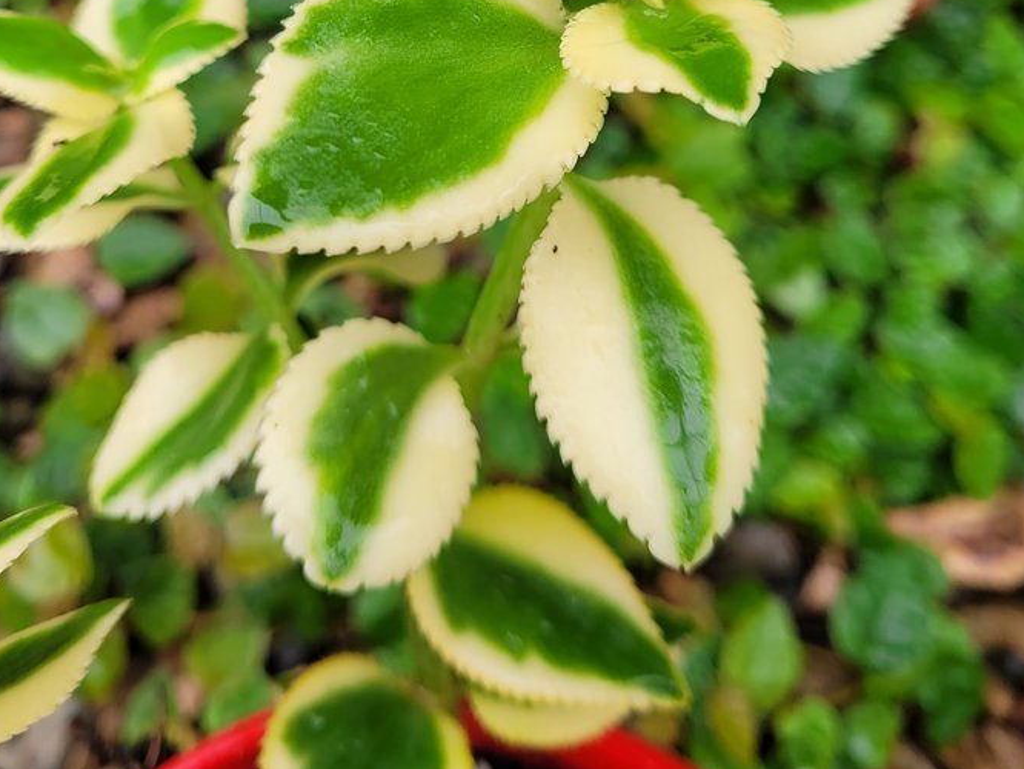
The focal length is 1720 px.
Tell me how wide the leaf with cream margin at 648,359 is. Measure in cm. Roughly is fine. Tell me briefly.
Around 3 cm, I'd say.
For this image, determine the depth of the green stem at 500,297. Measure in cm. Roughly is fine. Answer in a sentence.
Its depth is about 23 cm.
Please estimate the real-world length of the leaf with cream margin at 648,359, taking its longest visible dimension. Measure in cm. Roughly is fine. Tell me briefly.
Roughly 5 cm at its longest.
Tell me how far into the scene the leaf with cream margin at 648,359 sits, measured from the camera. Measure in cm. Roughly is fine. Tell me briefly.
About 21 cm.
